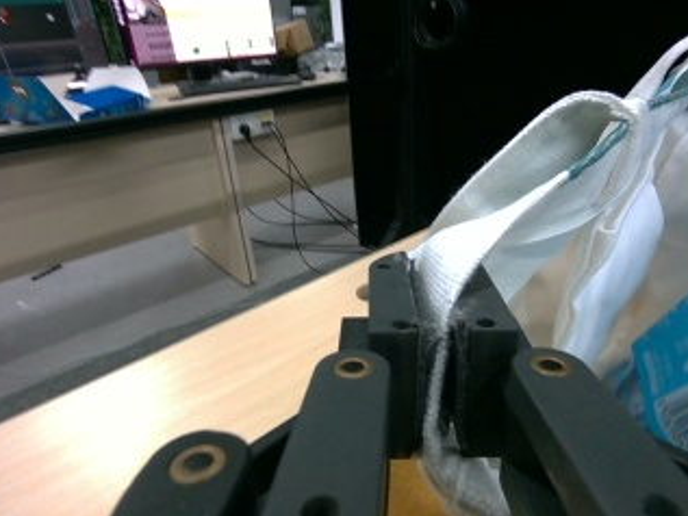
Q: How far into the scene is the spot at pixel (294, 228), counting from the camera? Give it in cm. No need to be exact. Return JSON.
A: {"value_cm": 244}
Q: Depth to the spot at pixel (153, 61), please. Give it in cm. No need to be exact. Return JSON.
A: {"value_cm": 175}
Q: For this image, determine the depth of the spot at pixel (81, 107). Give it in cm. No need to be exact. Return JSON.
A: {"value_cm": 126}
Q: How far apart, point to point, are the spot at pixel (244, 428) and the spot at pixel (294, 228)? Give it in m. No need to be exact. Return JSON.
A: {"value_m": 2.03}
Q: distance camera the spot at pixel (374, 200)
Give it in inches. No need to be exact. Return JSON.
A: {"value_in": 67}
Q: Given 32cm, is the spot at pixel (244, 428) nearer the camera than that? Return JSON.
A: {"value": false}
